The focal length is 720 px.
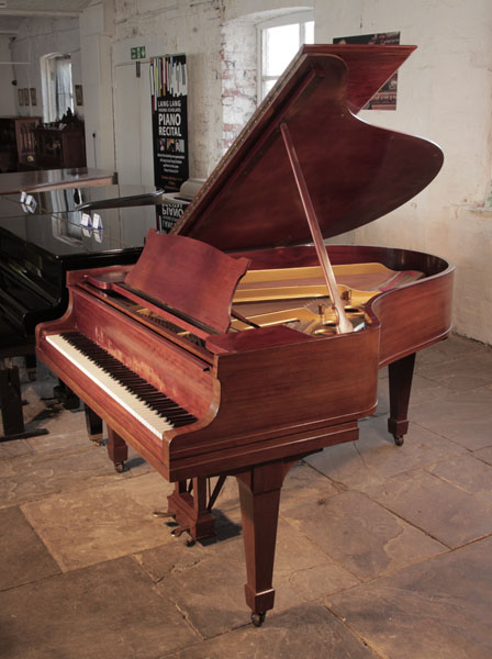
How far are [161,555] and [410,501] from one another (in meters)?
1.10

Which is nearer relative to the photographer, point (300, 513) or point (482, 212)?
point (300, 513)

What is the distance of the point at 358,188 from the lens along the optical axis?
332 cm

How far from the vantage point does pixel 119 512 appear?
9.76ft

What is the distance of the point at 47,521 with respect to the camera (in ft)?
9.55

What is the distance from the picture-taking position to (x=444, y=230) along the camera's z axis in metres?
5.29

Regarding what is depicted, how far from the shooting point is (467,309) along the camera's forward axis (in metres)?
5.26

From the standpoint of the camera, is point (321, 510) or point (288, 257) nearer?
point (321, 510)

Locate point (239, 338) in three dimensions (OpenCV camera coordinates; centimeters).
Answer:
(-2, 3, 207)

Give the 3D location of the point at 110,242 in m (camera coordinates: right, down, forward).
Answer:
(-0.70, -0.45, 3.74)

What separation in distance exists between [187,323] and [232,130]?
18.3 ft

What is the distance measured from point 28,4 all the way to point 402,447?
854 centimetres

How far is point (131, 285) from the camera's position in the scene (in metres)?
2.77

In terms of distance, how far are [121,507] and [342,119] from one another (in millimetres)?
1772

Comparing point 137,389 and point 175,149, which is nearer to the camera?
point 137,389

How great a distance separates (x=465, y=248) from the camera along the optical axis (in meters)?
5.18

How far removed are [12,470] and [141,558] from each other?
981 millimetres

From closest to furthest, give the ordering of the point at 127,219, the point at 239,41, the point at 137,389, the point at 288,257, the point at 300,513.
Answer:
the point at 137,389 < the point at 300,513 < the point at 288,257 < the point at 127,219 < the point at 239,41

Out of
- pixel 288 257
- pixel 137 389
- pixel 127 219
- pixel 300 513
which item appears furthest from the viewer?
pixel 127 219

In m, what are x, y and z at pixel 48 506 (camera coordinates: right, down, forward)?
(-0.82, 0.74, 3.02)

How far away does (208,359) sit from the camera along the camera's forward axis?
208 centimetres

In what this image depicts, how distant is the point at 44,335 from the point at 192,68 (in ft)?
18.3

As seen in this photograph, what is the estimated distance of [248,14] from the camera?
6820mm
